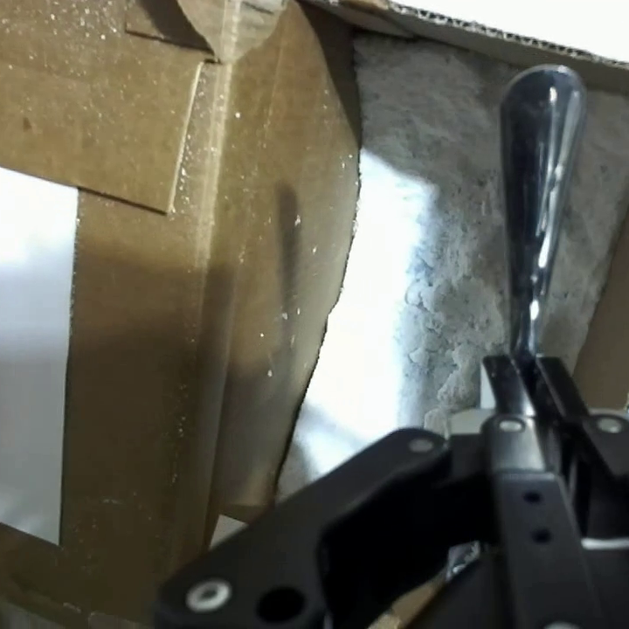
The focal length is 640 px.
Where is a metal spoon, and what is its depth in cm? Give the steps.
Location: (544, 165)
Edge pixels: (527, 354), (544, 65)
Apparent span = sqrt((544 - 527)^2 + (354 - 65)^2) = 289 px
Real span ≈ 6.9 cm
Distance = focal length * real span / apparent span = 640 * 6.9 / 289 = 15.3 cm
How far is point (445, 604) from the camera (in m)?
0.085
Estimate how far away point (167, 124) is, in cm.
20.8
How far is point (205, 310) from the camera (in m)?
0.235
